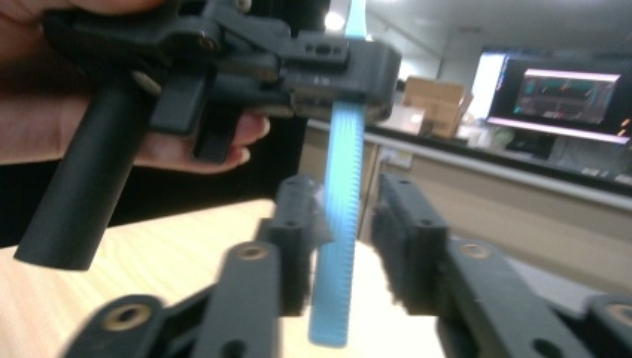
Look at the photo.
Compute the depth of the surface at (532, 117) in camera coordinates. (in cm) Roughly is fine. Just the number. 164
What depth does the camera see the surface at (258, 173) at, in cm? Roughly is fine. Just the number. 168
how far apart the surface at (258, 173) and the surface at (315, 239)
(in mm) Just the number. 1624
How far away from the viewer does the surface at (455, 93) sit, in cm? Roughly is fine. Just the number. 183
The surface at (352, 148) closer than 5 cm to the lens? No
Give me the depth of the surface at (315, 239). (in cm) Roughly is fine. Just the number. 8
